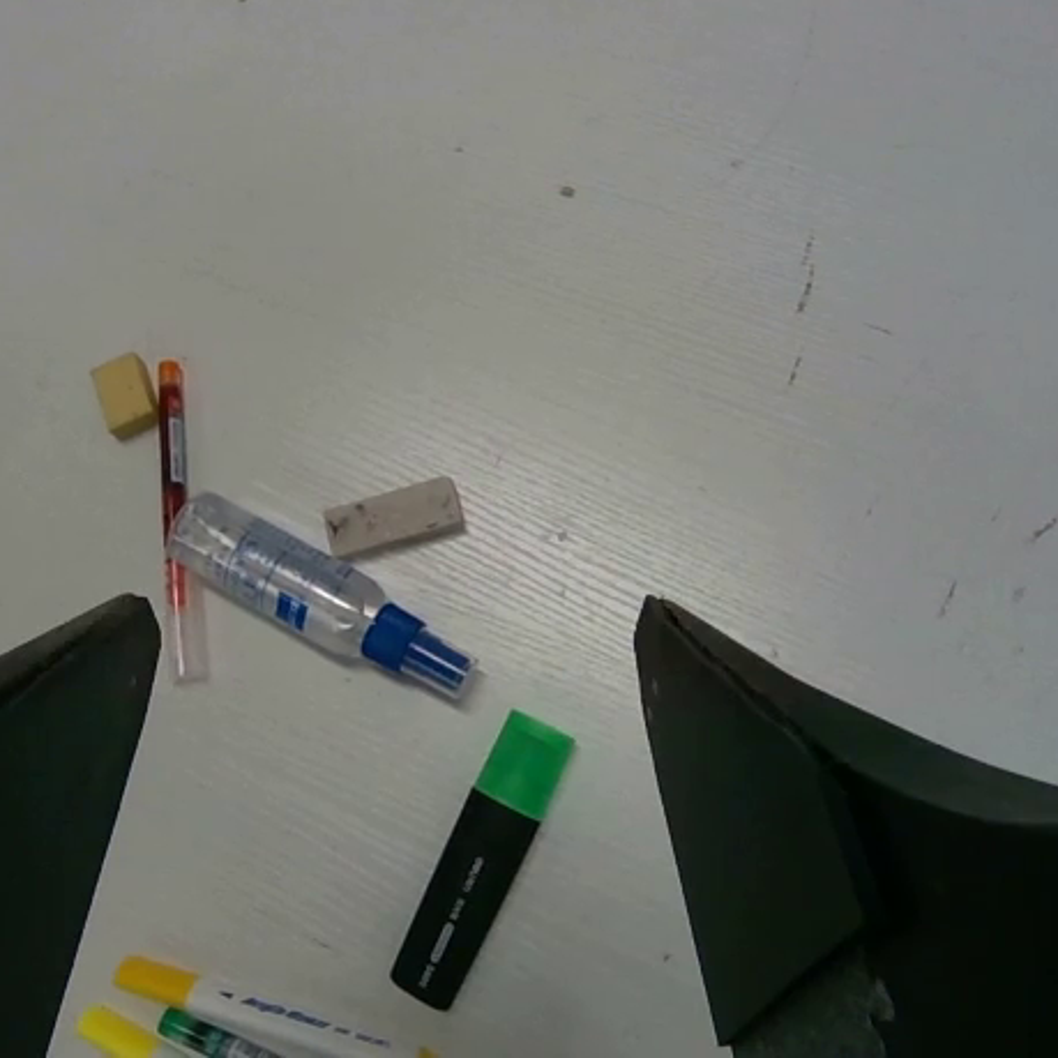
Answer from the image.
Question: Work out how long the green-tip highlighter located at column 512, row 794 is. Give it in inches.
Answer: Approximately 4.1 inches

Question: Width across the green-tip highlighter located at column 512, row 794, please. Give it in inches.
Answer: Approximately 1.0 inches

Question: Of the green-tip highlighter located at column 512, row 794 and the red pen, which sits deeper in the scene?
Answer: The red pen

